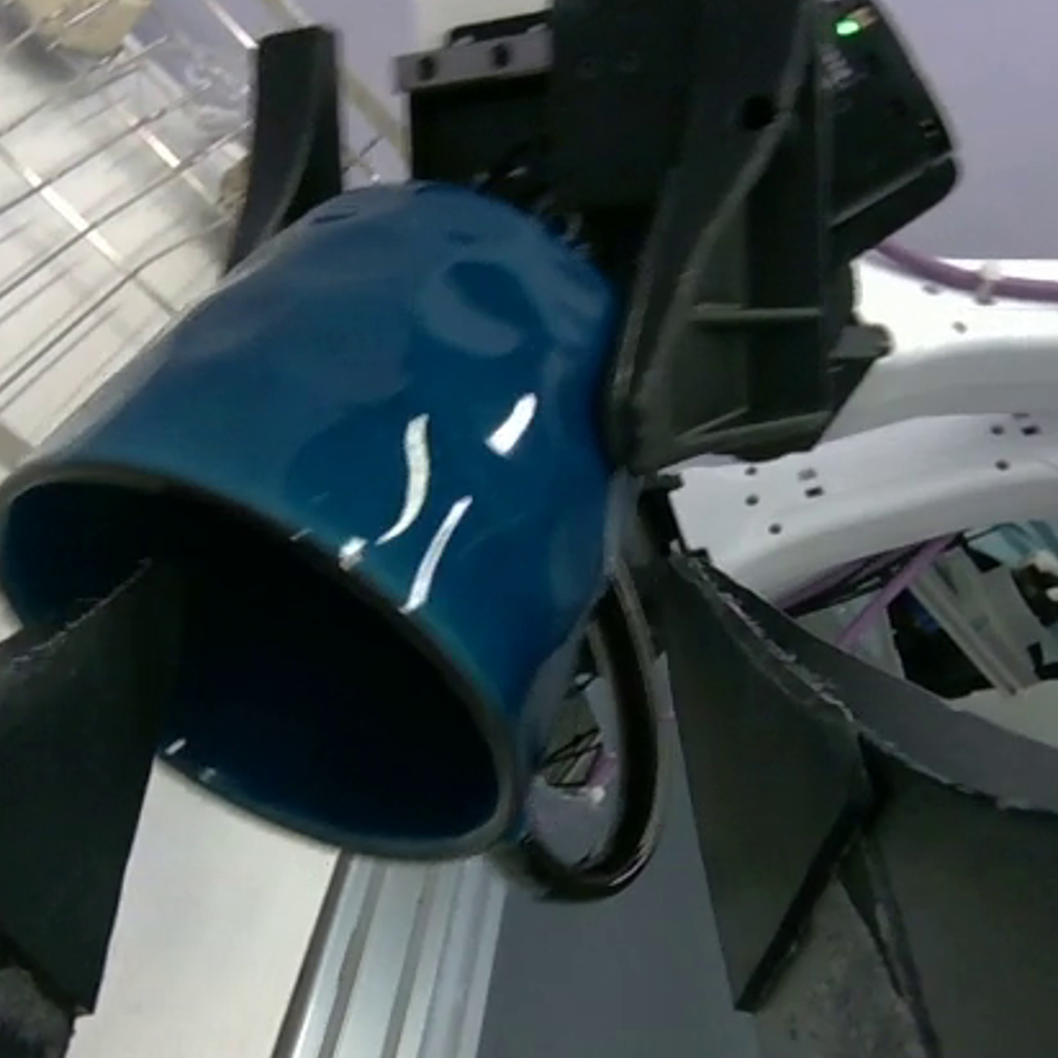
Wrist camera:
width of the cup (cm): 10.5
